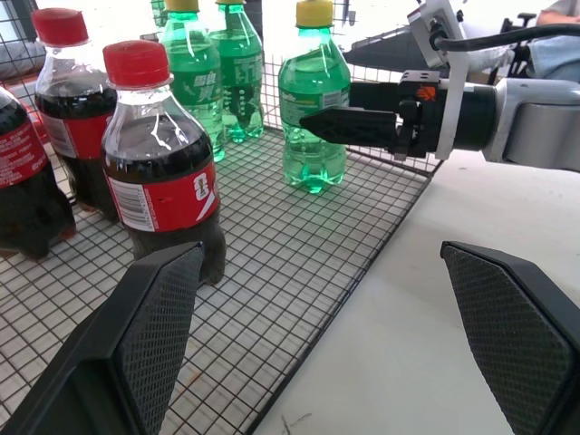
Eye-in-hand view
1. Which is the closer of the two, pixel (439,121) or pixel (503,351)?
Pixel (503,351)
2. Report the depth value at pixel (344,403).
0.195 m
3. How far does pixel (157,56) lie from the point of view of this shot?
0.175 m
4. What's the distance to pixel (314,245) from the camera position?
0.294 m
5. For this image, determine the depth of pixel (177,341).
0.082 m
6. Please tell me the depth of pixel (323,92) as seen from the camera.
0.283 m
